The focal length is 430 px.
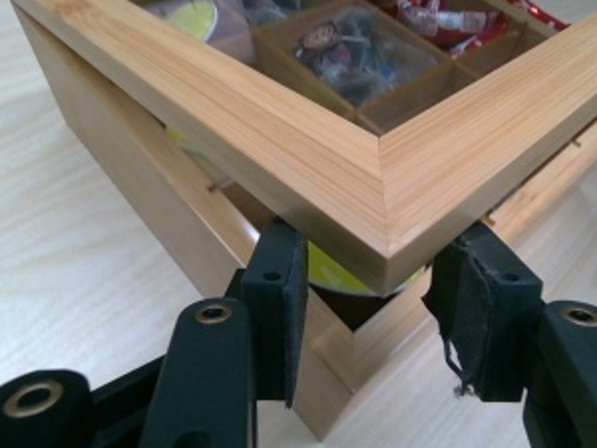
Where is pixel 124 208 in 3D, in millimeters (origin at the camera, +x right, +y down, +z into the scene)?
(-90, -8, 233)

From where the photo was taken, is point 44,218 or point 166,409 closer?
point 166,409

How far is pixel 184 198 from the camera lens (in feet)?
0.48

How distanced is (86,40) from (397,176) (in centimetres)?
12.3

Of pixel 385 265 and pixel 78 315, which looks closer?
pixel 385 265

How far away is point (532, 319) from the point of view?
0.07 meters

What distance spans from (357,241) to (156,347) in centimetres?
14.4

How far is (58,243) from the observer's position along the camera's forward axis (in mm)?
218

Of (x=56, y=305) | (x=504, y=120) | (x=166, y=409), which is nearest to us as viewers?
(x=166, y=409)

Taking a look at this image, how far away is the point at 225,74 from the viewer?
0.12 m

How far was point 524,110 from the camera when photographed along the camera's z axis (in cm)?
9.6

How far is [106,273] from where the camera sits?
0.690 ft

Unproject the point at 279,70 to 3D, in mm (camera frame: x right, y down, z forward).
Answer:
(-8, -72, 204)

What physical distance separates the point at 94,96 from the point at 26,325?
102 mm

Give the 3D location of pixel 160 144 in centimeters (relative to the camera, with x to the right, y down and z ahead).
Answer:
(-4.9, -2.8, 15.9)

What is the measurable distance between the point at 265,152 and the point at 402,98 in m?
0.12

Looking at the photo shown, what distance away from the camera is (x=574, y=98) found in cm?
10.2

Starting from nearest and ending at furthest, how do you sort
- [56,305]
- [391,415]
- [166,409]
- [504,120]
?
[166,409] → [504,120] → [391,415] → [56,305]

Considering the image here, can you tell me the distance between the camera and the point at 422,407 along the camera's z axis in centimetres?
18.2

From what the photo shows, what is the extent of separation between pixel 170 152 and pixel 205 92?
54 millimetres

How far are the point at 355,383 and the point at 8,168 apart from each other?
226 millimetres

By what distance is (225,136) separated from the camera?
96 millimetres

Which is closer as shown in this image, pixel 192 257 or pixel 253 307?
pixel 253 307
